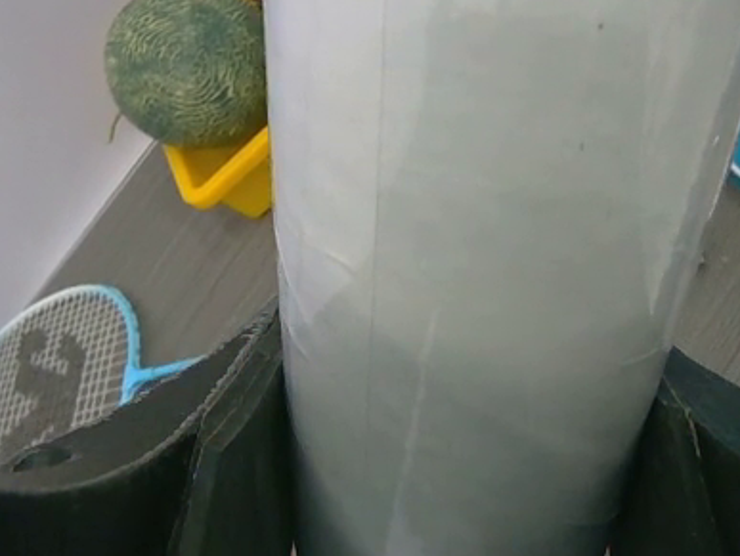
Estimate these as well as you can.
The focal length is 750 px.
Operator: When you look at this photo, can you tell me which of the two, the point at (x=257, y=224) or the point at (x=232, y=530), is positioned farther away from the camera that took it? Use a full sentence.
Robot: Comparing how far the point at (x=257, y=224) and the point at (x=232, y=530) are from the camera, the farther is the point at (x=257, y=224).
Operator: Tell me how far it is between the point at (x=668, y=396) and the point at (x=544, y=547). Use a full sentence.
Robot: The vector from the point at (x=668, y=396) to the point at (x=544, y=547) has a length of 2.7 cm.
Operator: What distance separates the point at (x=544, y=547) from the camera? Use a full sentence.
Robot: From where the picture was taken, the point at (x=544, y=547) is about 10.0 cm away.
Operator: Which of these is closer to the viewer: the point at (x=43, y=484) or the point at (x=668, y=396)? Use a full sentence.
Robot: Of the point at (x=668, y=396) and the point at (x=43, y=484), the one nearer the lens is the point at (x=43, y=484).
